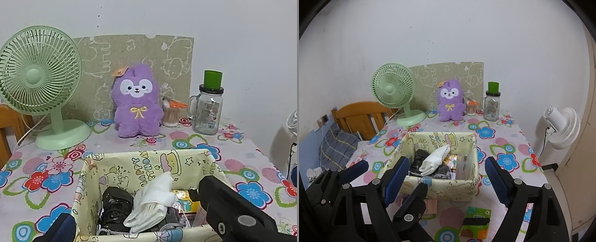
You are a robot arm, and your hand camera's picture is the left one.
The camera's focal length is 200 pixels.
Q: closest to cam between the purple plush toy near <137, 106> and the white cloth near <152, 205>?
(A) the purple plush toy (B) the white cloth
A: B
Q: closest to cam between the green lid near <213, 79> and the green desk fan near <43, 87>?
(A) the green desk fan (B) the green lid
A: A
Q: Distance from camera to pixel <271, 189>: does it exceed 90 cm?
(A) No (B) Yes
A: A
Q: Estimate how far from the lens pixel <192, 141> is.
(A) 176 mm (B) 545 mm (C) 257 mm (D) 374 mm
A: B
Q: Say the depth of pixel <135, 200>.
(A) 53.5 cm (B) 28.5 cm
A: B
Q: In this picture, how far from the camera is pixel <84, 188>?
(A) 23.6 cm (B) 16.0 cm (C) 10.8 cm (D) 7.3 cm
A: A
